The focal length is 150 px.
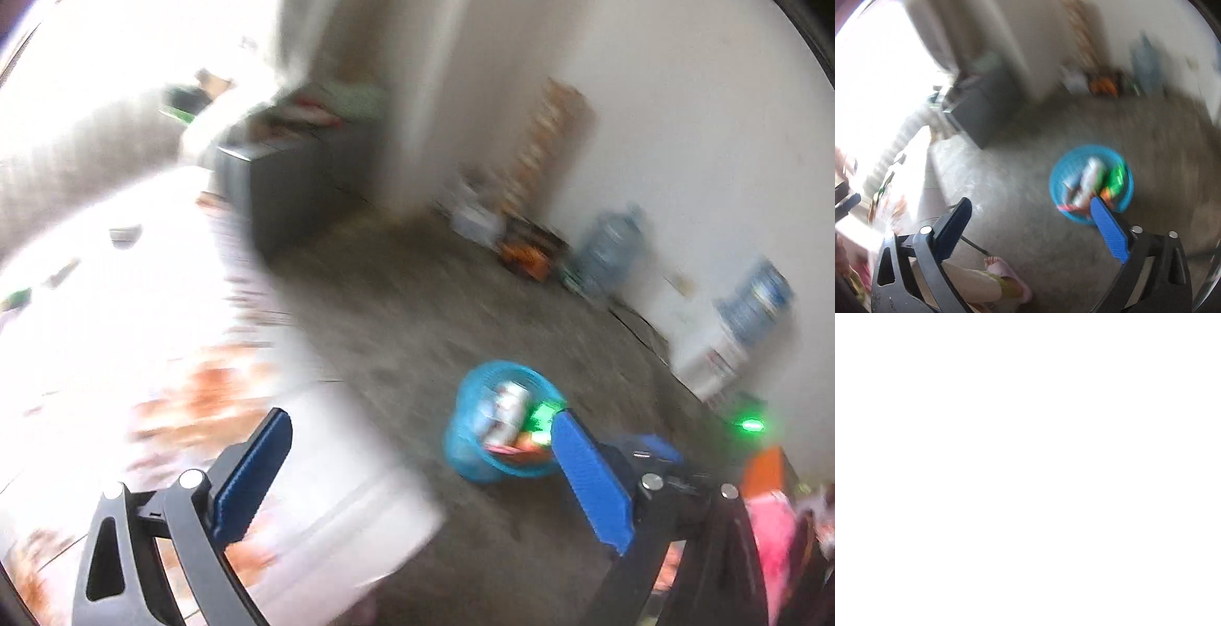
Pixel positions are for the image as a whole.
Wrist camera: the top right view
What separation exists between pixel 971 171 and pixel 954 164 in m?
0.28

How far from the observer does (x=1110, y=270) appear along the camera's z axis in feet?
1.24

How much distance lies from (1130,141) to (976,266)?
1.03 m

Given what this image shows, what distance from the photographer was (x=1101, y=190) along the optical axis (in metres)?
0.47

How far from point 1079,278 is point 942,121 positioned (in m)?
1.27

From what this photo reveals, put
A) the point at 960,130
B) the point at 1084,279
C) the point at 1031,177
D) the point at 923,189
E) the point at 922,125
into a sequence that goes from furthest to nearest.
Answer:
the point at 922,125
the point at 960,130
the point at 1031,177
the point at 1084,279
the point at 923,189

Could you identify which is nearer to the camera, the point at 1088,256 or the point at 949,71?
the point at 1088,256

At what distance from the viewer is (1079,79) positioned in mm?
1043

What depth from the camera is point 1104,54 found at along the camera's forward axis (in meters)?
0.95

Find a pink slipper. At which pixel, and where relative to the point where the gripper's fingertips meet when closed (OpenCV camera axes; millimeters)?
[1004, 267], offset (-116, 419, 373)

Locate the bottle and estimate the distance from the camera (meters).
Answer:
(1088, 178), 0.464 meters

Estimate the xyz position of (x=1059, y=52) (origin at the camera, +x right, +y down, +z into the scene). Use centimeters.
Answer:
(27.6, -104.0, 115.2)

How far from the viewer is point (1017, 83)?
1.16m

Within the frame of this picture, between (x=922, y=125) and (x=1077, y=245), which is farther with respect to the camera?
(x=922, y=125)

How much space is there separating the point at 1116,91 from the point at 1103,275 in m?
1.08

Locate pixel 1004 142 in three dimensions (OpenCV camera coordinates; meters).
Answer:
(-0.188, -0.120, 1.065)

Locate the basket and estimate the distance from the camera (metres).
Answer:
(1055,177), 0.506 metres

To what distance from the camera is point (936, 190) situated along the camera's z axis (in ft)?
1.01

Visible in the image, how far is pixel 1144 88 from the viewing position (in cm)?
77.7

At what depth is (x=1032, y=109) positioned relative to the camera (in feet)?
3.94
